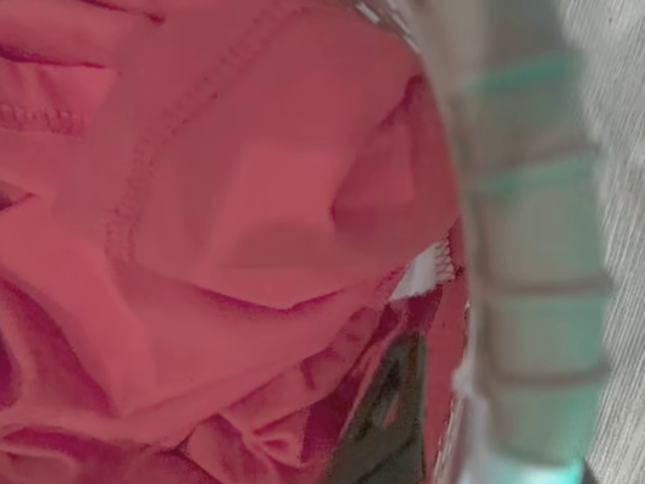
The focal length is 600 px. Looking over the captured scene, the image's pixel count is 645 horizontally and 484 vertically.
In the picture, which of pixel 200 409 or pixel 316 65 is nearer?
pixel 316 65

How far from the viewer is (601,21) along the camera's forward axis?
0.859 feet

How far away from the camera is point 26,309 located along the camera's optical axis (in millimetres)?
154

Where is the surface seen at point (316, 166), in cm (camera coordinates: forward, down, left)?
(9.8, -1.2, 0.1)

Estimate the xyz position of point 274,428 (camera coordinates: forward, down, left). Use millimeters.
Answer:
(161, 48, 12)

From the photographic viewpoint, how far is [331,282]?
113 millimetres

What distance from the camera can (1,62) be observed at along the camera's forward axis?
13.0 cm

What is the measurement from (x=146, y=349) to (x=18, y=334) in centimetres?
3.3

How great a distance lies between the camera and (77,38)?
4.87 inches

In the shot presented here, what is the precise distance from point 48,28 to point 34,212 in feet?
0.13

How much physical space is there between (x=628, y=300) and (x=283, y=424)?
7.63 inches

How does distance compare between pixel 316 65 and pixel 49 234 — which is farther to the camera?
pixel 49 234

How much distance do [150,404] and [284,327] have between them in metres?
0.04

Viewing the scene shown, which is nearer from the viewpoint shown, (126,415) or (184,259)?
(184,259)

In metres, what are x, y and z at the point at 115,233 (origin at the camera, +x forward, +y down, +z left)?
(0.110, -0.001, 0.034)

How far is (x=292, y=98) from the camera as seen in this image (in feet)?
0.33

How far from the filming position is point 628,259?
26.9 centimetres

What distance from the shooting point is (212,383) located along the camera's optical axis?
14.4cm

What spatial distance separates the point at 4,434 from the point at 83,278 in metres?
0.06

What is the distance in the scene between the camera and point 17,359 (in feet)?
0.51
